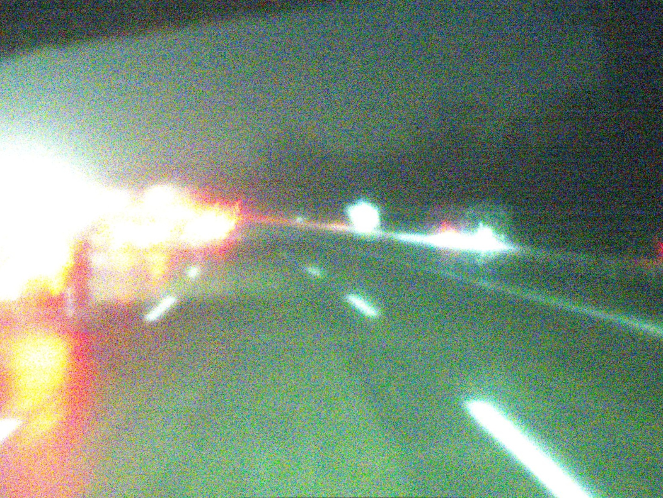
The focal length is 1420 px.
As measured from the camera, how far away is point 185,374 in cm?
1402

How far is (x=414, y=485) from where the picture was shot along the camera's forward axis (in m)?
8.14

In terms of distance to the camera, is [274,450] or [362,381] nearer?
[274,450]

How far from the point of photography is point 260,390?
12632 millimetres

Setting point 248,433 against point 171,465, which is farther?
point 248,433

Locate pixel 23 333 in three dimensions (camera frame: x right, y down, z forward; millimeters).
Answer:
(-3996, 1086, 18485)

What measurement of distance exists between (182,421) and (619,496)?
402 centimetres

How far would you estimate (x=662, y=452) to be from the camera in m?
9.35

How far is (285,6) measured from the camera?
22580mm

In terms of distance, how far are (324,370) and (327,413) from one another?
298cm

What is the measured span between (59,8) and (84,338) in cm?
1345

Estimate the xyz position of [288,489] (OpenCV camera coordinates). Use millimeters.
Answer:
(-245, 1353, 8066)

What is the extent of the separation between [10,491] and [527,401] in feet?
17.7

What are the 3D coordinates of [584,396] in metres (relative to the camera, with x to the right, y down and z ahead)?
(2.21, 1.28, 12.40)

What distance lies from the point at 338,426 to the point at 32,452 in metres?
2.39

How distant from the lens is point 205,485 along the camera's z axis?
26.0 feet

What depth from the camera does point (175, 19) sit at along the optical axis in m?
25.3

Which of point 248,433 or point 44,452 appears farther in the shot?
point 248,433

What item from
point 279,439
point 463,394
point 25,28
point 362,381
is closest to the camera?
point 279,439

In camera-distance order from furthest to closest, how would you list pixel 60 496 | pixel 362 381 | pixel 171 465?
pixel 362 381
pixel 171 465
pixel 60 496

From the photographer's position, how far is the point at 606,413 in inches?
447

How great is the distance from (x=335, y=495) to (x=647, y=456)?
2507 mm

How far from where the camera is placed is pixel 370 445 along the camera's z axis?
982 cm
